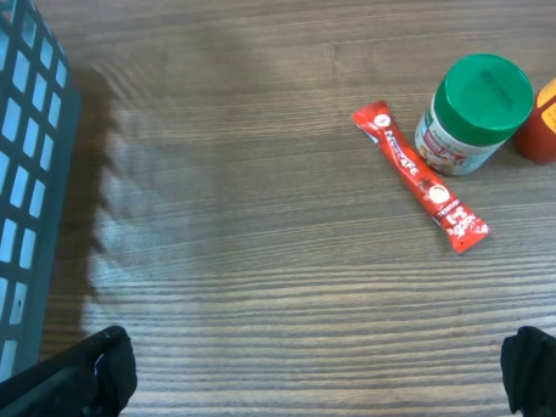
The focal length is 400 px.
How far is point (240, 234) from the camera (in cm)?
33.0
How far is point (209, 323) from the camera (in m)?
0.307
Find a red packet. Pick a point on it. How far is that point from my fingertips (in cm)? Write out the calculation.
Where the fingertips would meet: at (320, 347), depth ≈ 9.5 cm
Red packet: at (465, 229), depth ≈ 32.4 cm
Ahead = object depth - fingertip depth = 32.4 - 9.5 = 22.9 cm
Right of the fingertips ≈ 11.7 cm
Down from the fingertips ≈ -1.6 cm
Straight-line distance = sqrt(ahead^2 + right^2 + down^2) = sqrt(22.9^2 + 11.7^2 + (-1.6)^2) = 25.8 cm
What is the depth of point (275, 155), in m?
0.353
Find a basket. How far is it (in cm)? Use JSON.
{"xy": [5, 95], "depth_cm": 24.1}
